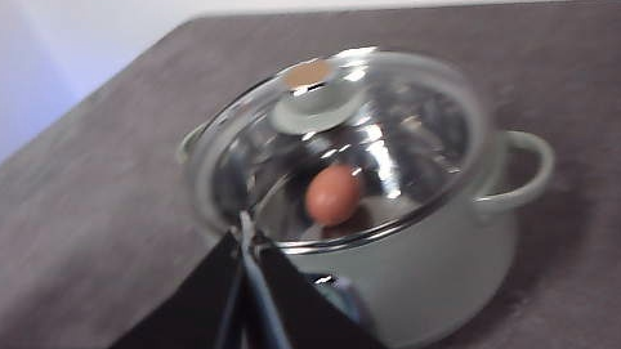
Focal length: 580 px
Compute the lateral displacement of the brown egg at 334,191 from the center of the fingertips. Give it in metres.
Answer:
Right: 0.073 m.
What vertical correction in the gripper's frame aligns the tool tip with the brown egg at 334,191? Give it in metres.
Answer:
Down: 0.145 m.
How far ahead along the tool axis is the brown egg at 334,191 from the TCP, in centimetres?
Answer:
30.8 cm.
